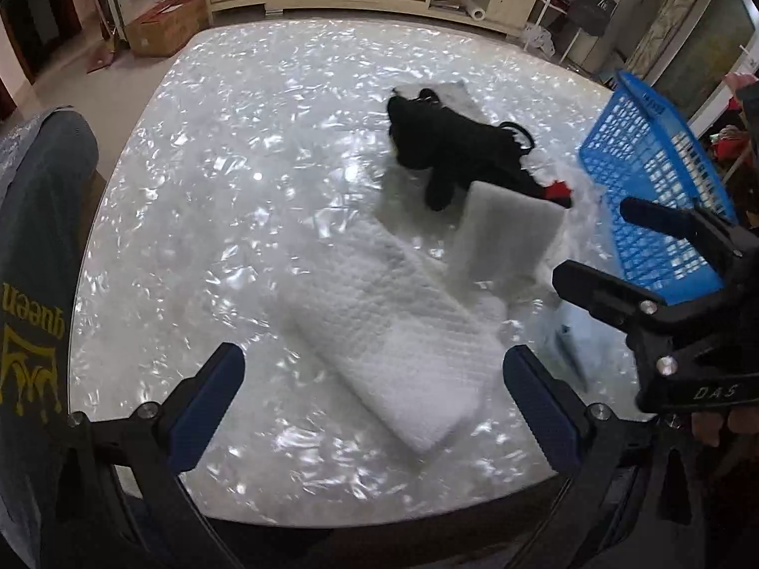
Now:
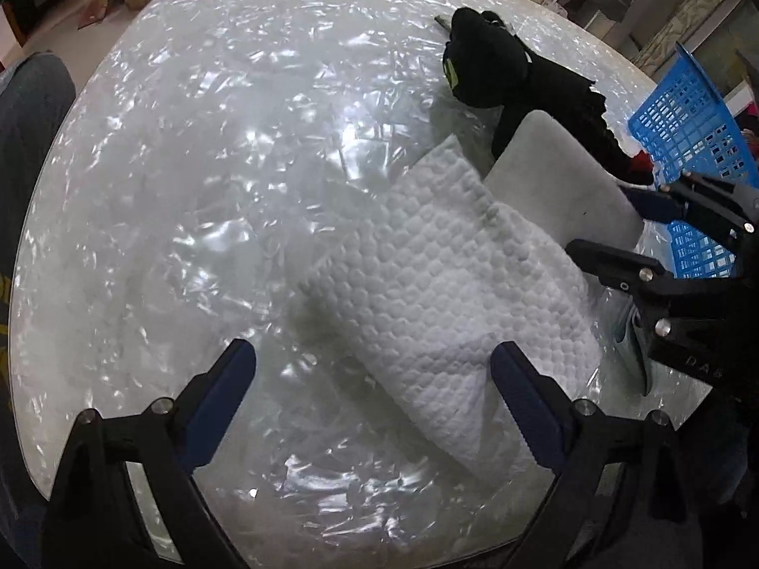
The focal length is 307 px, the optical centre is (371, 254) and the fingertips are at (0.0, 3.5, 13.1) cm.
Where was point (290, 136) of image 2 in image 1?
[279, 208]
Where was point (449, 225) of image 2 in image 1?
[368, 267]
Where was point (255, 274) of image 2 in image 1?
[259, 302]
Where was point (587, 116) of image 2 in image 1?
[501, 164]
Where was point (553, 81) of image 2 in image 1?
[473, 140]
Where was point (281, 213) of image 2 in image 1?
[275, 262]
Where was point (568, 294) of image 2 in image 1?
[469, 309]
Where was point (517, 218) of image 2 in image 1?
[423, 257]
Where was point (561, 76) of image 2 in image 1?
[480, 135]
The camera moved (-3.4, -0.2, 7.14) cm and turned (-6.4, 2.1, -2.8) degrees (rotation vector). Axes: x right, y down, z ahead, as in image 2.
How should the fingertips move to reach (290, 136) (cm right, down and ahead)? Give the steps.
Match in image 1: (279, 208)
Lens distortion: too large to triangulate
Estimated depth: about 14.9 cm
Right of the camera: about -4.2 cm
Down from the camera: about -6.2 cm
Offset = (right, down, depth) - fingertips = (-4.2, -6.2, 14.9) - (0.0, 3.5, 13.1) = (-4.2, -9.7, 1.8) cm
Between the fingers? no
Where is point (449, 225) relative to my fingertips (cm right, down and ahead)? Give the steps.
Match in image 1: (368, 267)
Lens distortion: small
With the camera's turn undone = (368, 267) rotated by (6.4, -2.1, 2.8) degrees = (357, 232)
Parallax in x = 357 - 449 = -92 px
Pixels from centre = 357 - 371 = -14 px
Depth = (focal length * move right - pixels from centre * move ahead) / parallax = (307 * (-3.4) - (-14) * 7.14) / (-92) = (-1043.8 - (-99.96)) / (-92) = -943.84 / (-92) = 10.3 cm
Right of the camera = (x - centre x) * depth / focal length = (449 - 371) * 10.3 / 307 = 2.6 cm
Down from the camera = (y - centre y) * depth / focal length = (225 - 254) * 10.3 / 307 = -1.0 cm
Offset = (right, down, depth) - fingertips = (2.6, -1.0, 10.3) - (0.0, 3.5, 13.1) = (2.6, -4.5, -2.8) cm
Between the fingers? no
